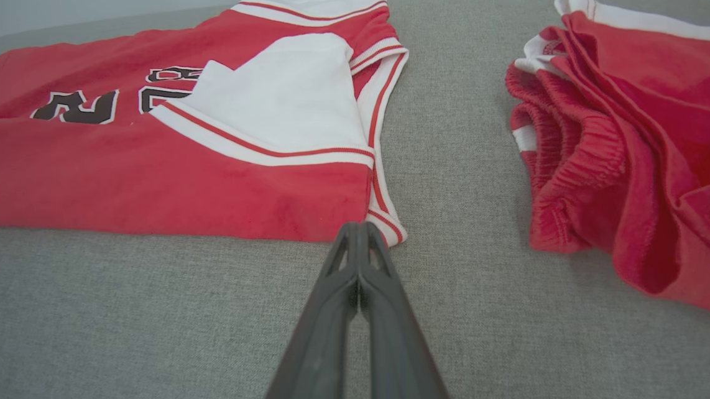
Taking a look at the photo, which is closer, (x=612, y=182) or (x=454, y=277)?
(x=612, y=182)

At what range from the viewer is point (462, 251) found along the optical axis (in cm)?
15.5

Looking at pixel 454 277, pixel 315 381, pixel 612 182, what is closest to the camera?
pixel 315 381

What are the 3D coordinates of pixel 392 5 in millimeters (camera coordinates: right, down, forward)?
(36, -186, 287)

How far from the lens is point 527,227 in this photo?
0.513 ft

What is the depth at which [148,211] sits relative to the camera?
17.8cm

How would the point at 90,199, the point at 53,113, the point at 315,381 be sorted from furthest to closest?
the point at 53,113
the point at 90,199
the point at 315,381

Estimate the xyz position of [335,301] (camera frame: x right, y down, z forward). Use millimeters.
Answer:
(-5, 24, 71)

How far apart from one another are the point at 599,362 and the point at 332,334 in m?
0.137

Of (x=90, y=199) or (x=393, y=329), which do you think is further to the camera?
(x=90, y=199)

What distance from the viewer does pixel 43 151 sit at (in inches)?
8.03

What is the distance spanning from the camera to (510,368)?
131 millimetres

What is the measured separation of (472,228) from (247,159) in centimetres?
12.9

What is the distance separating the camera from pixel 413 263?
155 mm

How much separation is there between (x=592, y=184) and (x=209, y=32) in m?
0.292

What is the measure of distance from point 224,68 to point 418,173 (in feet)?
0.522

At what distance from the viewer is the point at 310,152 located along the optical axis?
168mm

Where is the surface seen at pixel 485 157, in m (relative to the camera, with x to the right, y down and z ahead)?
(0.078, -0.025, 0.179)

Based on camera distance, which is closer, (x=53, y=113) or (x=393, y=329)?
(x=393, y=329)

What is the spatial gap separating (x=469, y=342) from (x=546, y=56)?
0.148 metres

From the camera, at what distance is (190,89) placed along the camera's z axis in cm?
21.7

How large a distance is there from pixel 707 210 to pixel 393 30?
0.218 metres

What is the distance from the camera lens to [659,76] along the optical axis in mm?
142
